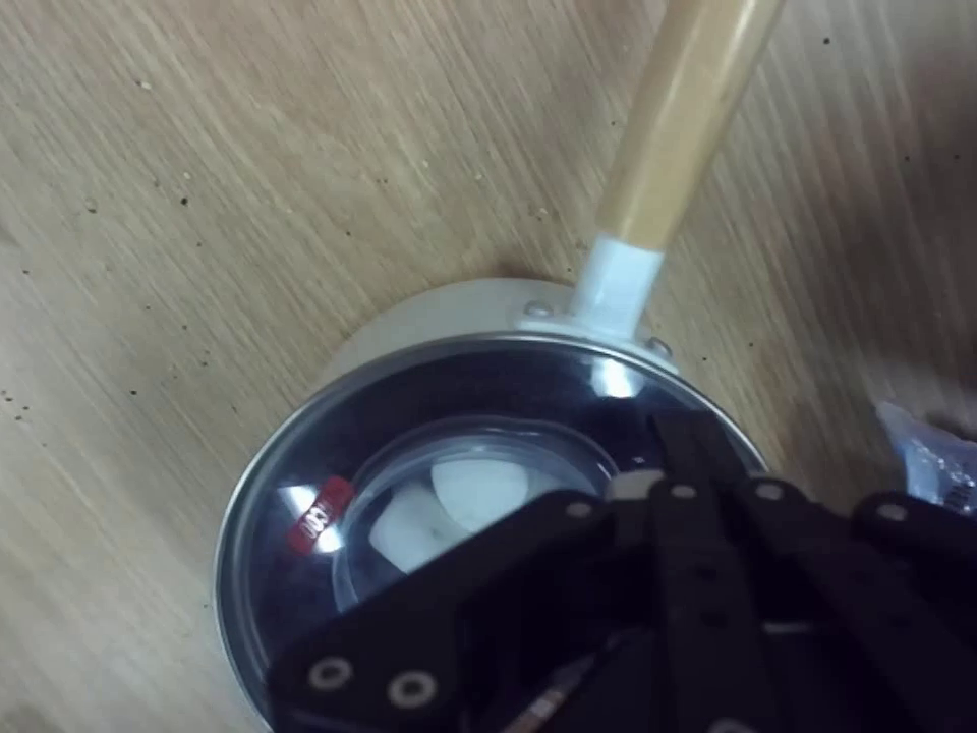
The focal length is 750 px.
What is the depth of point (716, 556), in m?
0.101
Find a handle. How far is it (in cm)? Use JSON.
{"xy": [713, 32], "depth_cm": 16.9}
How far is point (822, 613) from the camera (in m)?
0.096
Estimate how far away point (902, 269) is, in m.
0.272
